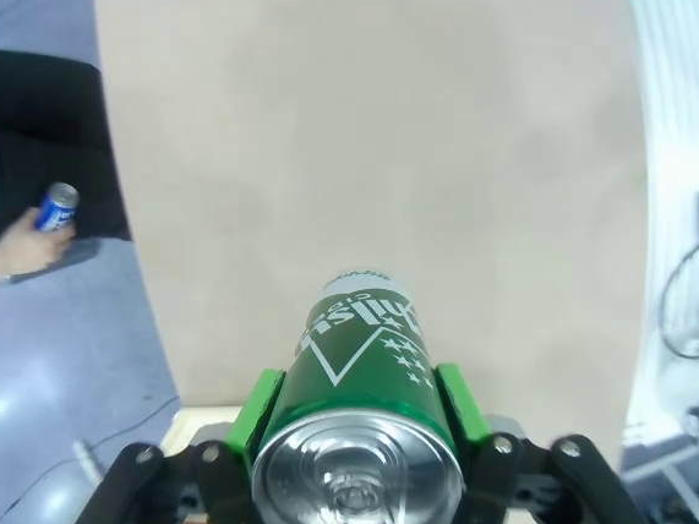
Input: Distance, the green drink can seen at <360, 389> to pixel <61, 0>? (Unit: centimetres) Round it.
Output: Best guess: 173 centimetres.
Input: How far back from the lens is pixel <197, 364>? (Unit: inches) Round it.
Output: It's about 20 inches away.
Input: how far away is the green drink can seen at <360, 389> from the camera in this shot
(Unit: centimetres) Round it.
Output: The green drink can seen at <360, 389> sits about 10 centimetres away.
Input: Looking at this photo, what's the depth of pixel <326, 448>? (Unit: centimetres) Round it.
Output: It's roughly 10 centimetres from the lens.
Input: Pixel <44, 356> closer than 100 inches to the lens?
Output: Yes
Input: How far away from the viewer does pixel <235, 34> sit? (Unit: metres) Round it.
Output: The camera is 0.40 metres from pixel <235, 34>.
